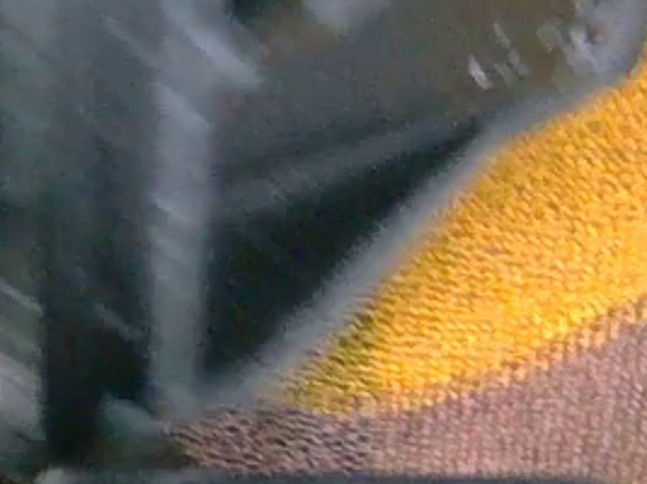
- I wonder if the point at (425, 415) is further away from the camera than the point at (306, 296). (yes/no)
- Yes
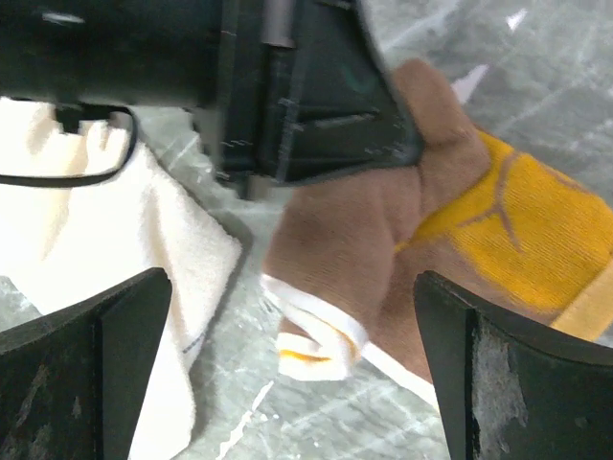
- I wonder if the point at (603, 28) is further away from the camera than the point at (61, 238). (yes/no)
- No
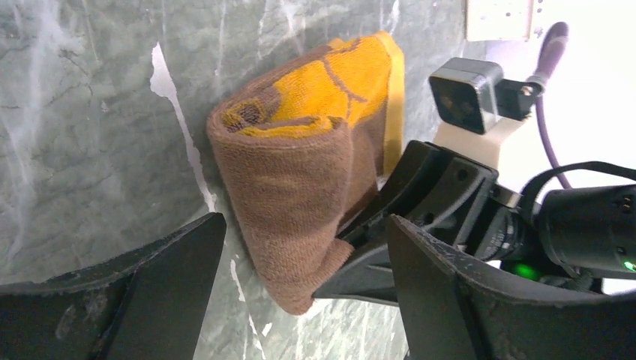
- I wonder if the point at (311, 232) is further away from the camera than the point at (427, 331). (yes/no)
- Yes
